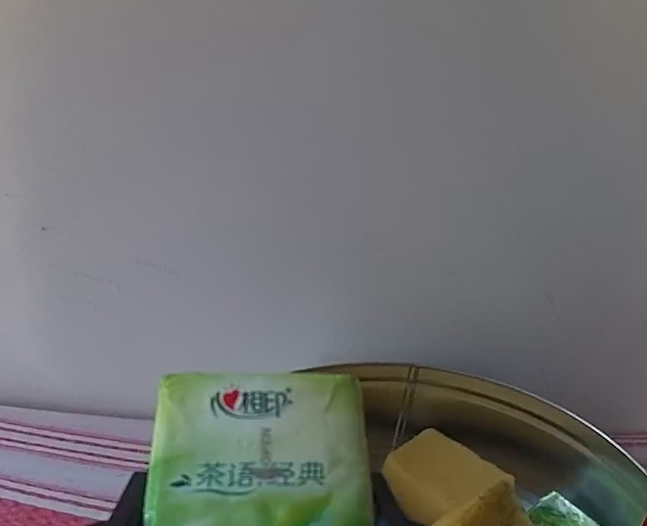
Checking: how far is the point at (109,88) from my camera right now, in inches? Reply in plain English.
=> The camera sees the point at (109,88) at a depth of 9.8 in.
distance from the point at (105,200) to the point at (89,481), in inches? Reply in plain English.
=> The straight-line distance between the point at (105,200) and the point at (89,481) is 6.9 in.
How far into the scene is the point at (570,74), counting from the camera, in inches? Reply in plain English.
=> From the lens, the point at (570,74) is about 10.3 in away.
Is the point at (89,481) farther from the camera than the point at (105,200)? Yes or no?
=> no
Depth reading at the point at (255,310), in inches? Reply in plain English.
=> Seen from the camera, the point at (255,310) lies at a depth of 11.6 in.
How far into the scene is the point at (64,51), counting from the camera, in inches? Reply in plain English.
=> The image puts the point at (64,51) at a depth of 9.4 in.
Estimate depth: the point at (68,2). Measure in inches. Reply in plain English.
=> From the viewpoint of this photo, the point at (68,2) is 9.1 in away.
